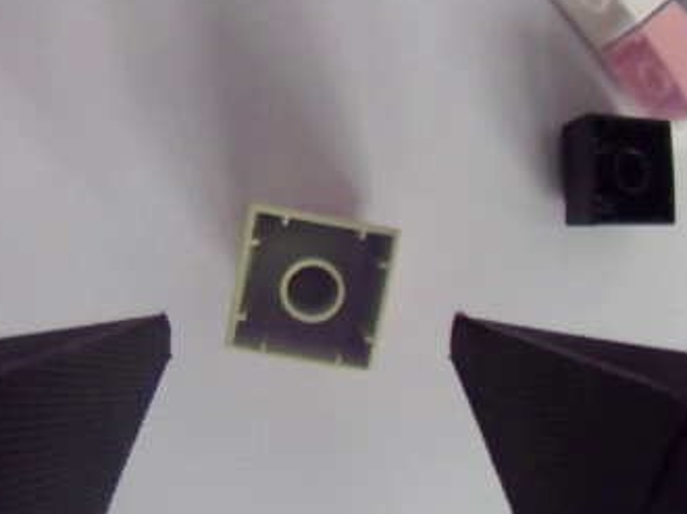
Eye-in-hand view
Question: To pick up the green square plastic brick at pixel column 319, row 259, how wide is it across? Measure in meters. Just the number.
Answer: 0.031

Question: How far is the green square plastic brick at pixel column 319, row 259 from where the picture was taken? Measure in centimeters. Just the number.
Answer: 10.0

